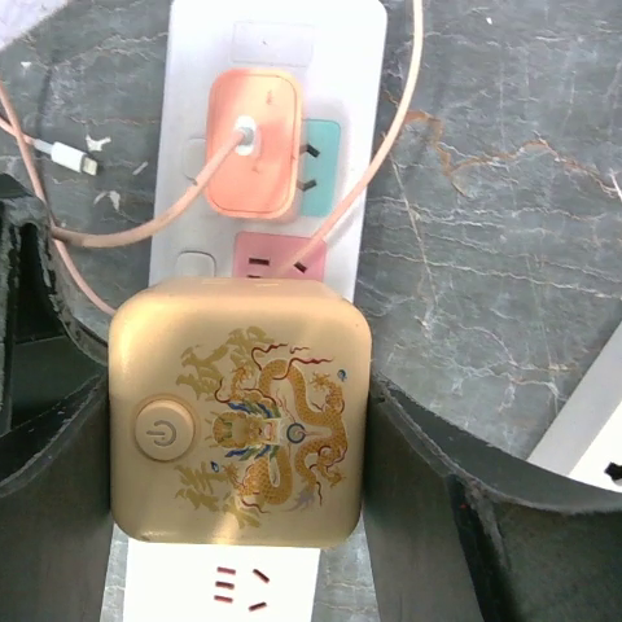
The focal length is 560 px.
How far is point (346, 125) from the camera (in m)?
0.198
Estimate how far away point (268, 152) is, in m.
0.162
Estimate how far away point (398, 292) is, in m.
0.233
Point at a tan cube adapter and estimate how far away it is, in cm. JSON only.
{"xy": [239, 353], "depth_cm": 11.6}
